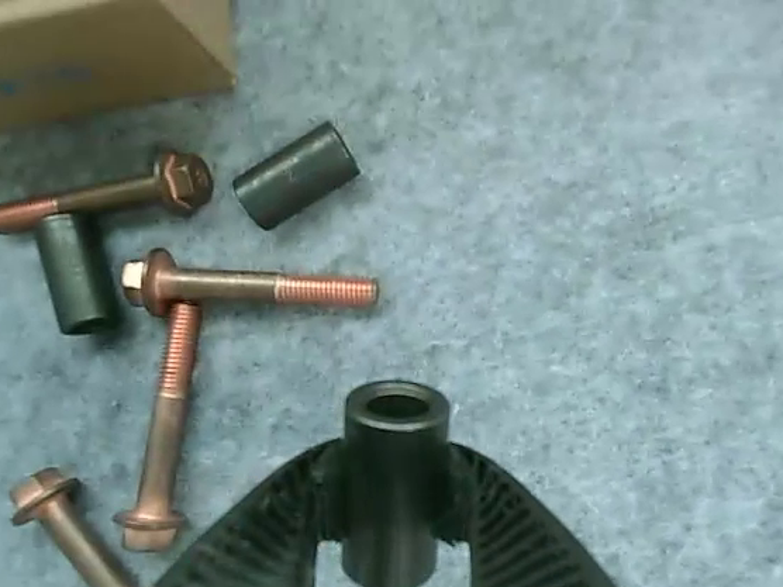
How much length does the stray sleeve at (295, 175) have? 3.4 cm
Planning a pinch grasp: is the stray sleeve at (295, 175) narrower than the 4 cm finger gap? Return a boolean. true
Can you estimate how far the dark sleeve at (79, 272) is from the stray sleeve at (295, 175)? 7.2 cm
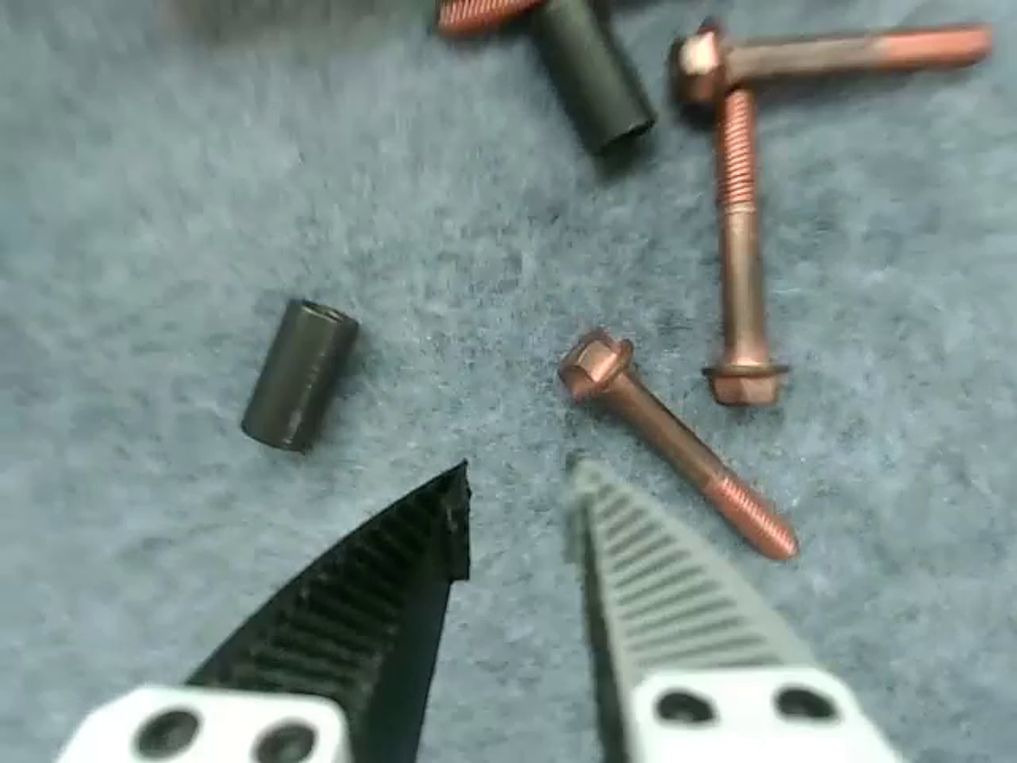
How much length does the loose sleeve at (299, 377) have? 3.5 cm
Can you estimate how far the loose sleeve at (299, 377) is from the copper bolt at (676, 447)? 9.2 cm
